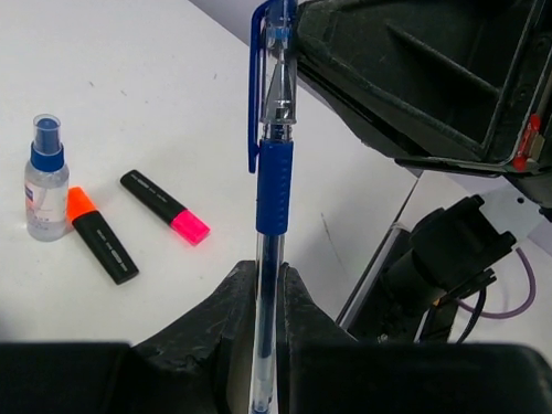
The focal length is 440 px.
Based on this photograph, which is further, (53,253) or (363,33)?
(53,253)

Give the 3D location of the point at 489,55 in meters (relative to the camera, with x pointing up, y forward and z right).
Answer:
(0.054, 0.155, 0.076)

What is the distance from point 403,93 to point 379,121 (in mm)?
16

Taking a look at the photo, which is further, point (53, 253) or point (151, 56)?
point (151, 56)

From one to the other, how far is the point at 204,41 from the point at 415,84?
60.8 cm

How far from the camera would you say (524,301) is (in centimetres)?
60.6

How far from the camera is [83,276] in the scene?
0.380 meters

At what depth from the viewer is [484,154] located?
0.147 metres

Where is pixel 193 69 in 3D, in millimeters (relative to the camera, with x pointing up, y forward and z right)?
(198, 634, -118)

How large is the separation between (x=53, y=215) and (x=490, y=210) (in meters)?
0.395

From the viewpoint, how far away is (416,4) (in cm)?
14.1

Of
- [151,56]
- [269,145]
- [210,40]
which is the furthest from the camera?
[210,40]

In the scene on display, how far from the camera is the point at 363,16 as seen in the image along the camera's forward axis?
0.426 ft

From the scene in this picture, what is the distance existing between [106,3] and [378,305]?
569 mm

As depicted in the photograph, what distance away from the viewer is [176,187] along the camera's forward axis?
1.592ft

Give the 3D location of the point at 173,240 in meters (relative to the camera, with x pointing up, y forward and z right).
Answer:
(-0.034, 0.441, -0.103)

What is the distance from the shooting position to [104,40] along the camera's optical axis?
1.942 feet

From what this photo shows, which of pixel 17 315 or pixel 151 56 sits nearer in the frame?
pixel 17 315

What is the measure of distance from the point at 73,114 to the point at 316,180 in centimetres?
30.5

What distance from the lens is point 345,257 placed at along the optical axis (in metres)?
0.521

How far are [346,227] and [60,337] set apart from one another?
13.62 inches

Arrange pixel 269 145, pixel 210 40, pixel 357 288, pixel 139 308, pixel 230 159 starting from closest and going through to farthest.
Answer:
pixel 269 145 → pixel 139 308 → pixel 357 288 → pixel 230 159 → pixel 210 40

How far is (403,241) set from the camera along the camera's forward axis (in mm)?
565
